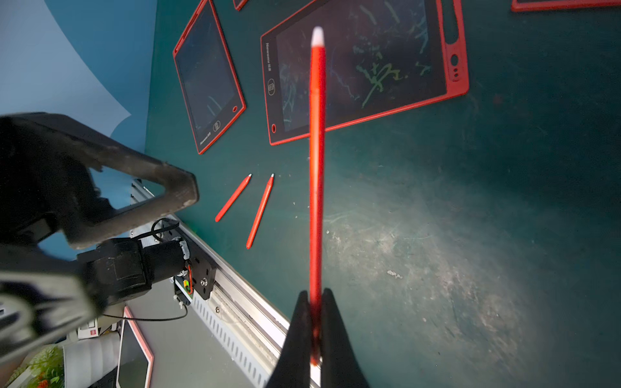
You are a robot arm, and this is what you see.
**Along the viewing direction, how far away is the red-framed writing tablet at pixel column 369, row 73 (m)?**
~0.220 metres.

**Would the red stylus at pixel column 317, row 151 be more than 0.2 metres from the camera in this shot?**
No.

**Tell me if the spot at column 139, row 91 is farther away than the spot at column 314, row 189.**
Yes.

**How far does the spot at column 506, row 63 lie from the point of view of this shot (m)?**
~0.164 metres.

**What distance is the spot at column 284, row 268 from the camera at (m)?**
~0.290 metres.

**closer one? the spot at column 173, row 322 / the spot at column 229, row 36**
The spot at column 229, row 36.

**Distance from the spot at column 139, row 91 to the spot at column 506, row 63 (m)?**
~0.688 metres.

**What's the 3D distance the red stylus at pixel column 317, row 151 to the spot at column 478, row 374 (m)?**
~0.230 metres.

